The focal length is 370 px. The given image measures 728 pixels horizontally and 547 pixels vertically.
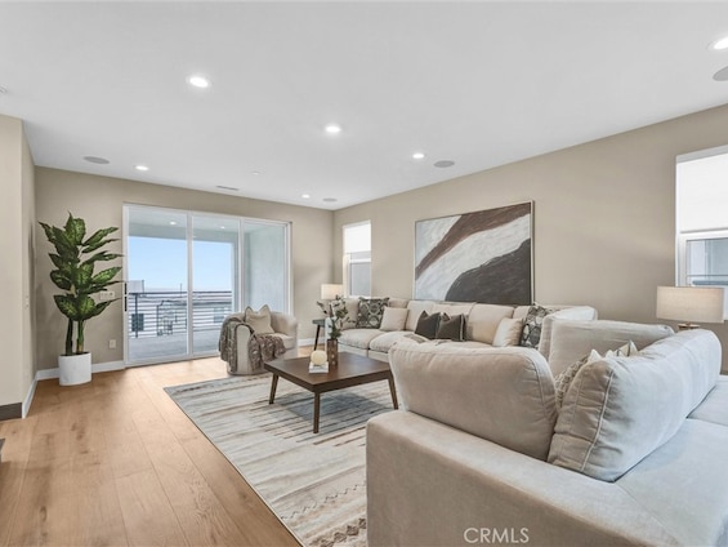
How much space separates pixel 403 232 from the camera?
5.75 meters

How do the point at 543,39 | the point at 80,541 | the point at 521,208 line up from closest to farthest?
the point at 80,541 → the point at 543,39 → the point at 521,208

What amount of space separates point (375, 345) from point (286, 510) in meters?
2.73

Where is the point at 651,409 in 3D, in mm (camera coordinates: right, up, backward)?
(854, -404, -1073)

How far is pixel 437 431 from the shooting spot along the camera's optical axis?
129 centimetres

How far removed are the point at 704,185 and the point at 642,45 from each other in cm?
159

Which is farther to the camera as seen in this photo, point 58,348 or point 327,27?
point 58,348

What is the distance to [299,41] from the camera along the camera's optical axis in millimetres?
2138

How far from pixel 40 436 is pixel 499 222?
4846mm

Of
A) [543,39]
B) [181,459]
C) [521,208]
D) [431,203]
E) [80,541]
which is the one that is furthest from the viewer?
[431,203]

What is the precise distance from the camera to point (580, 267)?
3742mm

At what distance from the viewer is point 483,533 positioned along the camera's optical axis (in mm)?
1030

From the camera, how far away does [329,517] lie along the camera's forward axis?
6.13 feet

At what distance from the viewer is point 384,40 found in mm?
2118

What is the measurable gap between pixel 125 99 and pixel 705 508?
3820mm

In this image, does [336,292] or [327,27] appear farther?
[336,292]

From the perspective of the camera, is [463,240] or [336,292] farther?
[336,292]

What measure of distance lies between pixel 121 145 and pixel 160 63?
1.86 m

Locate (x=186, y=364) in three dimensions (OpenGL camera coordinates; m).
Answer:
(-2.53, -1.30, -5.24)

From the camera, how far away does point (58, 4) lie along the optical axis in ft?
6.13

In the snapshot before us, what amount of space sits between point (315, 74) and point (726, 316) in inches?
144

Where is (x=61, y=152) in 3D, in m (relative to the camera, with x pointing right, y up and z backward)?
(-3.30, 1.31, -4.03)

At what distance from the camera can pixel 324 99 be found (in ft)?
9.26
